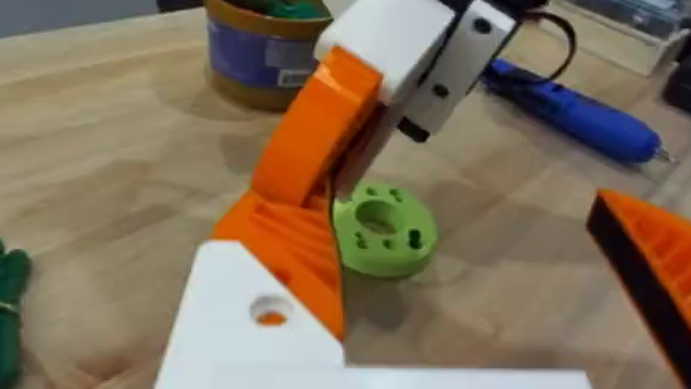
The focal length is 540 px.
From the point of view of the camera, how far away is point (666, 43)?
73.6cm

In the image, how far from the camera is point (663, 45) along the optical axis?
2.412ft

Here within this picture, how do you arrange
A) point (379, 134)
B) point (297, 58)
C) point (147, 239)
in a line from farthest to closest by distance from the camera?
point (297, 58)
point (147, 239)
point (379, 134)

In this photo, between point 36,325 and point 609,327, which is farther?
point 609,327

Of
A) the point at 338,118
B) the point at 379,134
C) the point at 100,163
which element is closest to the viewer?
the point at 338,118

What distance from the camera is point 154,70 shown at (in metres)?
0.54

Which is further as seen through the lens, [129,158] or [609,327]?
[129,158]

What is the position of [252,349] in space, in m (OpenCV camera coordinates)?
(-0.016, 0.027, 0.094)

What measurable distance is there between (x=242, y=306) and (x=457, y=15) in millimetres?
158

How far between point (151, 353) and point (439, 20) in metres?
0.24

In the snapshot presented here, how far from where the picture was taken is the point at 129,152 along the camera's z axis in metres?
0.43

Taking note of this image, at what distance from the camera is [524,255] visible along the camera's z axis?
43.2 centimetres

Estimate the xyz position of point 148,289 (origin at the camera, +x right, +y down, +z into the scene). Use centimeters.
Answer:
(-12.2, 5.9, 33.9)

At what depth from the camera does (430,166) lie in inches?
19.80

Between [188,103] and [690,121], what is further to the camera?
[690,121]

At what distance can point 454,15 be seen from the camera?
0.686 ft

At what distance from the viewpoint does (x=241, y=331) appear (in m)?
0.10

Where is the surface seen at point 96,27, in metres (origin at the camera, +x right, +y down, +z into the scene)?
(-0.269, -0.181, 0.579)

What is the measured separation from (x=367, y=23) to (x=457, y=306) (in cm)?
24.4

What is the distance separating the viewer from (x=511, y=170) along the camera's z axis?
1.713ft

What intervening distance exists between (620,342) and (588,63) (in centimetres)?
52.0

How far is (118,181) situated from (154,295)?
11.4 cm

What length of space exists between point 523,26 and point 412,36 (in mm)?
736
